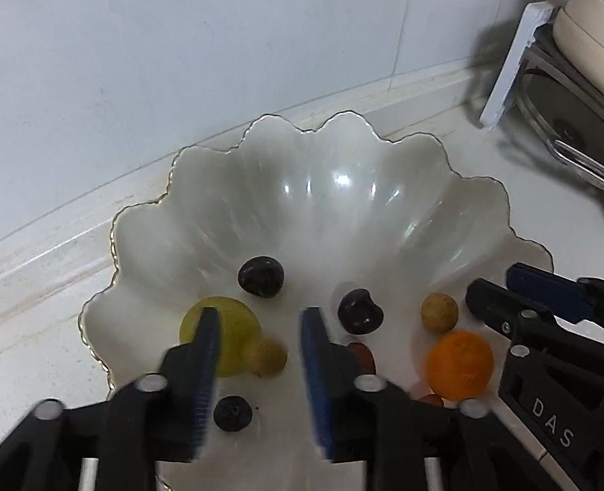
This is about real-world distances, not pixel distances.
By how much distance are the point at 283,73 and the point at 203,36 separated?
72 millimetres

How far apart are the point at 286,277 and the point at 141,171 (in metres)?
0.127

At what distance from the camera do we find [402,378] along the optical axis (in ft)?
0.700

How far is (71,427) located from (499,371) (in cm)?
23.3

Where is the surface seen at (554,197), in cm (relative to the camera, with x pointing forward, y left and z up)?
(32.8, -29.5, 5.0)

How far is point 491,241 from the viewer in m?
0.227

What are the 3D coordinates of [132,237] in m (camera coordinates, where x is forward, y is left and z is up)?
(0.190, 0.099, 0.004)

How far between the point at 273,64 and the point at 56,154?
6.12 inches

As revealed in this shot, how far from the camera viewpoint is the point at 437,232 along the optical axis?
0.821ft

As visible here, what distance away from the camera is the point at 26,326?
211 mm

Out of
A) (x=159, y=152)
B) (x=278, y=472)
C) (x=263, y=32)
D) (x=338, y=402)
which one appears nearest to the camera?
(x=338, y=402)

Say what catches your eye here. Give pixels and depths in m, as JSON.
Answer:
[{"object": "scalloped white bowl", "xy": [482, 206], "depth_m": 0.231}, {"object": "small tan fruit", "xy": [266, 358], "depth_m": 0.190}]

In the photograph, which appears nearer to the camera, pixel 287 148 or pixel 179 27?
pixel 179 27

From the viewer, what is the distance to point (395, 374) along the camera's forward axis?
0.707 feet

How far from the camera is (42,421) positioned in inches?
2.12

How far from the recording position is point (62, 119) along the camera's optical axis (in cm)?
15.5

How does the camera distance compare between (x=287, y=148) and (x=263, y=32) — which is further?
(x=287, y=148)

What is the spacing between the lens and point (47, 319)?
0.217m
